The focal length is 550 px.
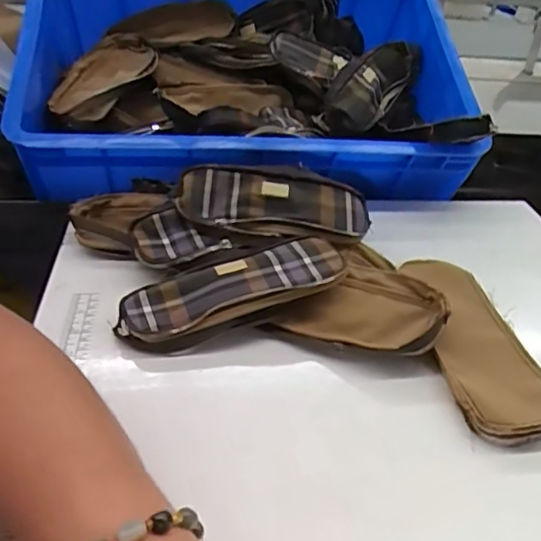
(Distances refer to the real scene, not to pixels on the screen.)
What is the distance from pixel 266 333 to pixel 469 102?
0.432 m

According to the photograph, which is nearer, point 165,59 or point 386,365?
point 386,365

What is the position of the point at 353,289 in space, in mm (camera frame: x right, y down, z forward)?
(70, 16, 467)

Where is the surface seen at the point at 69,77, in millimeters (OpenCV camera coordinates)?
(-237, -228, 659)

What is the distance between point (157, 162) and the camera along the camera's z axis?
58.6 centimetres

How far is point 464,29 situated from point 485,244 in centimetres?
88.0

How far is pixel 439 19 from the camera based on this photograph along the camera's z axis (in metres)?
0.708

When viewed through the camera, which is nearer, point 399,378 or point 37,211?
point 399,378

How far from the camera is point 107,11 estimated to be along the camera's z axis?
85.6 cm

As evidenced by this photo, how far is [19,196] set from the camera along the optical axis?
619 mm

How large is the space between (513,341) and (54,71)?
619mm

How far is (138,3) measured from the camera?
2.705ft

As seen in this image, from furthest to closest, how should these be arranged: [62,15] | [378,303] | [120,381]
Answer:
[62,15] → [378,303] → [120,381]

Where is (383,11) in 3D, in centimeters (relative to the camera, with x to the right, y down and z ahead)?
(16.5, -37.9, 79.9)

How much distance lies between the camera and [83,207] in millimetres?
535

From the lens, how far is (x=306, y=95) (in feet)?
2.351

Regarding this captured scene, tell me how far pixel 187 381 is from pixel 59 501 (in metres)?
0.165

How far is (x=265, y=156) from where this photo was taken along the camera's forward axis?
0.587 metres

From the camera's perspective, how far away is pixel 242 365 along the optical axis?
1.399ft

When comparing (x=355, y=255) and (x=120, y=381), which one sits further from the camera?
(x=355, y=255)

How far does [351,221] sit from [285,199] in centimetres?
6.5

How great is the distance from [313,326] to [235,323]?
6.3cm

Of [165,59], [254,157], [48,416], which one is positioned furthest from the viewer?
[165,59]
